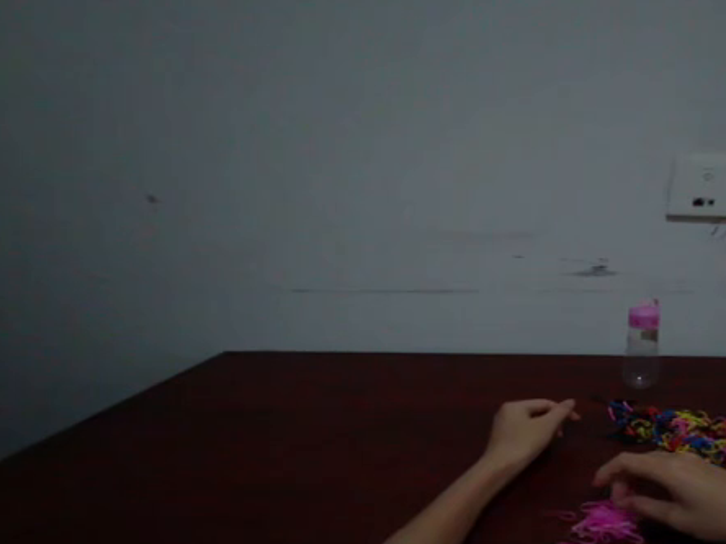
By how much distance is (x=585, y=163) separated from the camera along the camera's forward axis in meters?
0.618

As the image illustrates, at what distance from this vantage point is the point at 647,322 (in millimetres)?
512

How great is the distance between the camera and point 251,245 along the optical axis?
809 millimetres

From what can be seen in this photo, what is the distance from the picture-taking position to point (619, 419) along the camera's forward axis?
460 mm

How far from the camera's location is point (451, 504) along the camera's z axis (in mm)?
332

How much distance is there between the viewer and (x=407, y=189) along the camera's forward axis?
720mm

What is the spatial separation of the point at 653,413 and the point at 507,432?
0.184 meters

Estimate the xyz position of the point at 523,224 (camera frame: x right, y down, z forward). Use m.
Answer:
(0.200, -0.089, 0.667)

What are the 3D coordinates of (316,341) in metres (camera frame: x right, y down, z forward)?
(-0.062, 0.128, 0.783)

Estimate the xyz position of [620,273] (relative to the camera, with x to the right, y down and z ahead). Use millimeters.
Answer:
(330, -11, 631)

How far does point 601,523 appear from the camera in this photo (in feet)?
1.014

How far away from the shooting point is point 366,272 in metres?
0.749

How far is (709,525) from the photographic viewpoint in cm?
22.4
